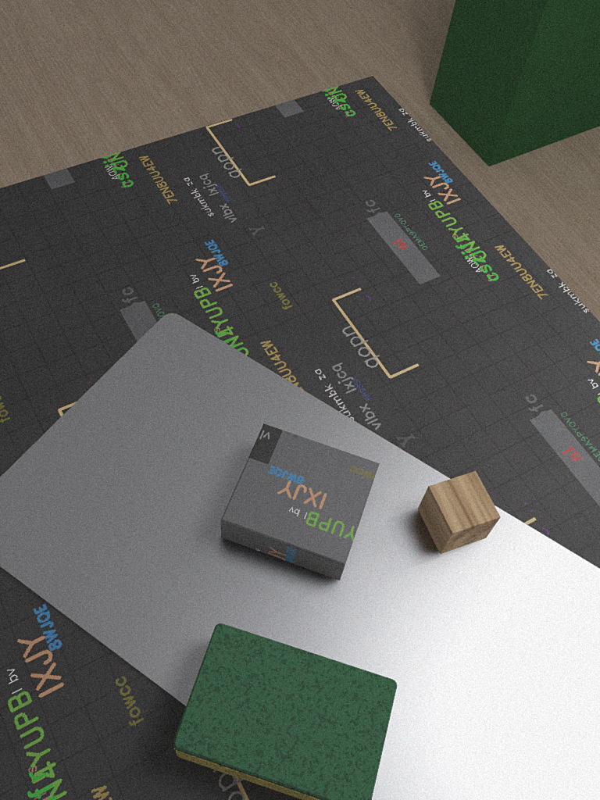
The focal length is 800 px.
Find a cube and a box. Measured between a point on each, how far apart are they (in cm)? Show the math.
Cube: at (458, 512), depth ≈ 49.6 cm
Box: at (299, 501), depth ≈ 49.8 cm
Difference in the image plane ≈ 9.8 cm
Depth difference = 49.8 - 49.6 = 0.2 cm
Distance = sqrt(difference in the image plane^2 + depth difference^2) = sqrt(9.8^2 + 0.2^2) = 9.8 cm
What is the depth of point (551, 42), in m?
1.726
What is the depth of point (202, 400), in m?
0.565
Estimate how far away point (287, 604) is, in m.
0.492
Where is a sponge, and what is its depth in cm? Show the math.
Location: (286, 718)
Edge pixels: (192, 688), (382, 750)
Size in the image = sqrt((382 - 192)^2 + (750 - 688)^2) = 200 px
Physical size ≈ 10.6 cm
Distance = focal length * physical size / size in the image = 800 * 10.6 / 200 = 42.4 cm
